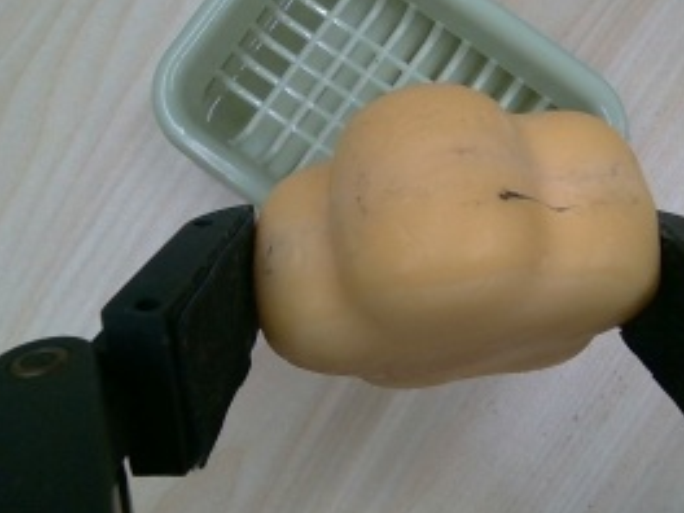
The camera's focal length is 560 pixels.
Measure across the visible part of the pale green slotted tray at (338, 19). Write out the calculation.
True span: about 10.4 cm
Opposite edges: (154, 90), (518, 20)
Apparent span = sqrt((518 - 154)^2 + (90 - 20)^2) = 371 px
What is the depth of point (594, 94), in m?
0.16
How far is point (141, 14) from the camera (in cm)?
19.0
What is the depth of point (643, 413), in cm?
18.5
